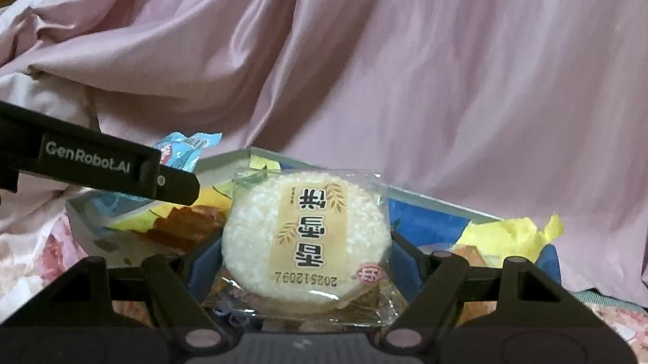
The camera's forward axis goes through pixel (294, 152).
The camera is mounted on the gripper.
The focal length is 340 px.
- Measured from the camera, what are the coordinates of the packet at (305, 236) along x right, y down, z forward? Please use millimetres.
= (1, 30, 124)
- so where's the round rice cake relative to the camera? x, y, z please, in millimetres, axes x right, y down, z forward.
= (-20, 27, 131)
